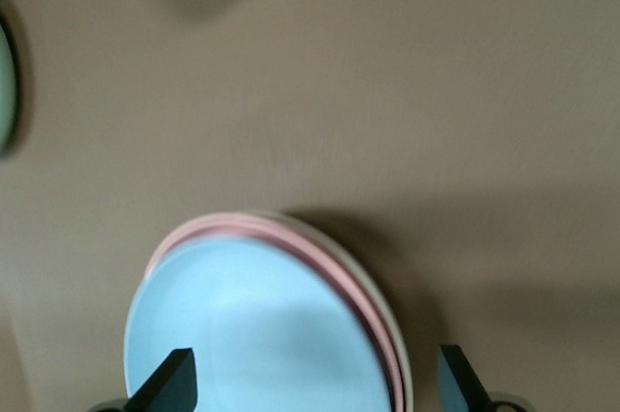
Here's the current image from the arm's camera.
Query: Is the beige plate at (x=402, y=350) positioned to the left or right of the gripper in this frame?
Result: right
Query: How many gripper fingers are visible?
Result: Two gripper fingers are visible.
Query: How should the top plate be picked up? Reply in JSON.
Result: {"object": "top plate", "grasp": "pinch the rim", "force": "gentle", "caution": "avoid lifting the plates beneath it"}
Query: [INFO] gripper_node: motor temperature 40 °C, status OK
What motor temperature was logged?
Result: 40 °C
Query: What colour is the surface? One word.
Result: Beige
